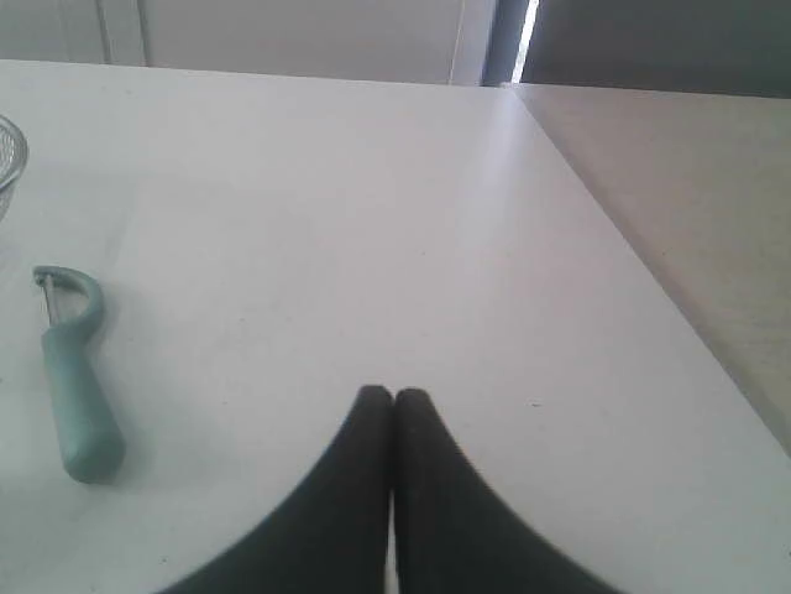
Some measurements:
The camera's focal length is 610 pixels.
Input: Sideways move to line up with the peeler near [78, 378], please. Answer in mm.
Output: Looks like 157 millimeters left.
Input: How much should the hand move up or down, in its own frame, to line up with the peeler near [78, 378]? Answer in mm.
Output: It's 84 millimeters down in the gripper's frame.
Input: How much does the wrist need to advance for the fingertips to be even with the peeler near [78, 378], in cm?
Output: Estimated 16.9 centimeters.
